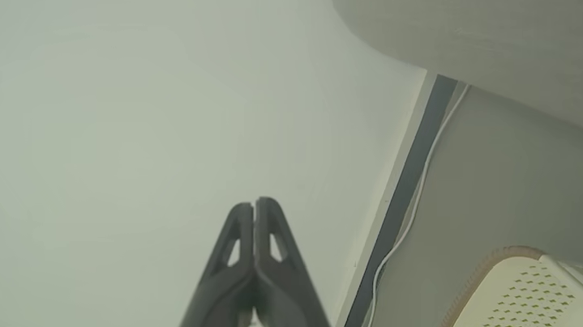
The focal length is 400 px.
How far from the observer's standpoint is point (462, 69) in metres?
0.290

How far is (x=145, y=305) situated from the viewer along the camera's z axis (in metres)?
0.822

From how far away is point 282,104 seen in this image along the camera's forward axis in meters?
0.737

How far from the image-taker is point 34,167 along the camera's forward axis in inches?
25.35

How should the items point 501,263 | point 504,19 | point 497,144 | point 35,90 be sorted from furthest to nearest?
point 497,144
point 35,90
point 501,263
point 504,19

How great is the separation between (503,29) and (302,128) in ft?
1.820

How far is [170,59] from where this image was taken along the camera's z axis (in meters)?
0.646

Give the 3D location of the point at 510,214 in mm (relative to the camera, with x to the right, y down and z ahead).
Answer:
(336, 80, 648)

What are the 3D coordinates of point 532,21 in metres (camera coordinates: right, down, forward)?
(0.114, -0.068, 0.202)

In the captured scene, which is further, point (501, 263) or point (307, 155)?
point (307, 155)

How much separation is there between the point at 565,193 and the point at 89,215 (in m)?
0.760

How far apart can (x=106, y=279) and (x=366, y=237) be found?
1.857 feet

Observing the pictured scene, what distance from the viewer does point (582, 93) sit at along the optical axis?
0.200 m

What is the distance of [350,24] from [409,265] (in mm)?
594

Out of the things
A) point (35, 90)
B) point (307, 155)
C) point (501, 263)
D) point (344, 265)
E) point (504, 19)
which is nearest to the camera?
point (504, 19)

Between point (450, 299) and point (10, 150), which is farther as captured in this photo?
point (450, 299)

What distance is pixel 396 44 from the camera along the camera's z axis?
360mm

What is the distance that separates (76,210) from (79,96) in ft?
0.704

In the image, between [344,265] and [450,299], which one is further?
[344,265]

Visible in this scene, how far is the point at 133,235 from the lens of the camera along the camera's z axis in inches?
29.52

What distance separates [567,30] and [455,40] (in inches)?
3.38

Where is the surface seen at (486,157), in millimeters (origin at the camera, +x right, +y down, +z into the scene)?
(325, -10, 708)

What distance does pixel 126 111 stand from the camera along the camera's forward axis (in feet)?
2.153
